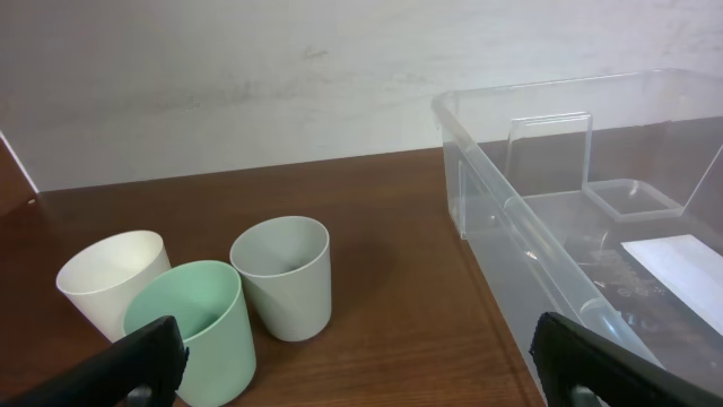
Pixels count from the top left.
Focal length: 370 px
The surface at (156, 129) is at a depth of 60 cm.
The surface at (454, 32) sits 54 cm from the camera.
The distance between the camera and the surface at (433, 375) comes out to 27 cm.
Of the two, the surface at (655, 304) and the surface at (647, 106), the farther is the surface at (647, 106).
